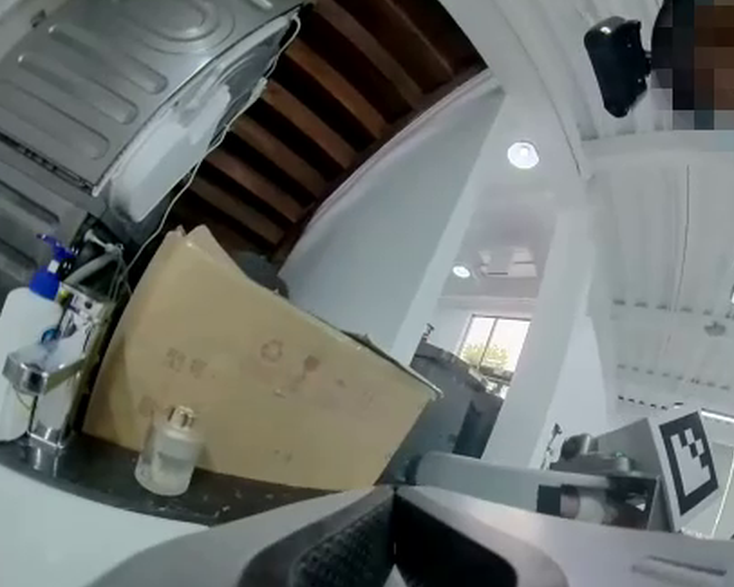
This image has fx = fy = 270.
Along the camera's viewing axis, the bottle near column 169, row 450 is 0.24 metres out.
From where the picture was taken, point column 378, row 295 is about 1.01 metres away.
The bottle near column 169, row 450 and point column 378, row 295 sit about 0.84 metres from each other.
